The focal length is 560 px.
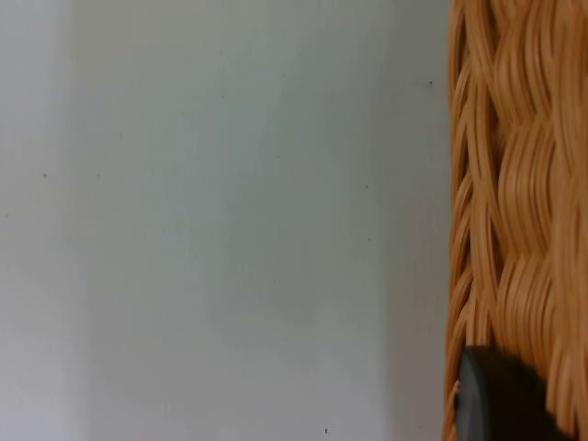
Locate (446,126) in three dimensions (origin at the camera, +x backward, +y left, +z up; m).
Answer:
(-0.299, -0.079, 0.055)

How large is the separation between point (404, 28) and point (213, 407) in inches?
8.19

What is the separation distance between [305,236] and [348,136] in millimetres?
55

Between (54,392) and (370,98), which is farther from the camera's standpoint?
(370,98)

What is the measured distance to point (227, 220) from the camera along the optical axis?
9.82 inches

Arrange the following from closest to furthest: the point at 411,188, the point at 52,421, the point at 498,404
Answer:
the point at 498,404 < the point at 52,421 < the point at 411,188

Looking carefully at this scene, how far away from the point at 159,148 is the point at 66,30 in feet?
0.19

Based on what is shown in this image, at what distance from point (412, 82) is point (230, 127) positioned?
0.335ft

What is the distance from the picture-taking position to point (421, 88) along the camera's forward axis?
29.4 cm

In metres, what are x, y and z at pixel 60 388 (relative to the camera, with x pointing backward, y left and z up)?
(-0.219, 0.091, -0.061)

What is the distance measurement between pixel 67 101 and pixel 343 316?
152 mm

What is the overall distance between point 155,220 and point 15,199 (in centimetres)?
5.3

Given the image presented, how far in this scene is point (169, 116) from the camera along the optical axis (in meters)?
0.24

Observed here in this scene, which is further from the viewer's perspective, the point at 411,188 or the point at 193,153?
the point at 411,188

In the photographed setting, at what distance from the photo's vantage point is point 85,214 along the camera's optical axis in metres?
0.23

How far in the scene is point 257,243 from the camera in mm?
254

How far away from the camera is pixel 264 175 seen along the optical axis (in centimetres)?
25.7

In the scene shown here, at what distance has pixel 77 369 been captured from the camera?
222 millimetres

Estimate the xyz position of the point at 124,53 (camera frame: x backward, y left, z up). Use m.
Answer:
(-0.237, 0.072, 0.074)

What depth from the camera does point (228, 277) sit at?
248 mm

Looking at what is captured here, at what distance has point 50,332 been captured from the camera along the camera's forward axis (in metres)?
0.22

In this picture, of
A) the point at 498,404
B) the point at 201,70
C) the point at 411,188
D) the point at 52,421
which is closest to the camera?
the point at 498,404

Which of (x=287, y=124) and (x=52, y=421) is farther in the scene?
(x=287, y=124)
